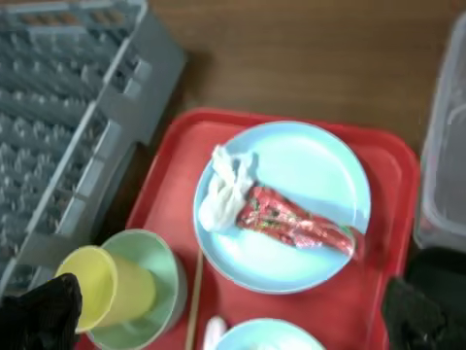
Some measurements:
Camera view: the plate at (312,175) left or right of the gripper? right
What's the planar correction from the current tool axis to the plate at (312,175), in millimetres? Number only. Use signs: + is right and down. [86, 72]
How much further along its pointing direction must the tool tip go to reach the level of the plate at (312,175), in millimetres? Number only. 240
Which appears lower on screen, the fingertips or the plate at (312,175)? the fingertips
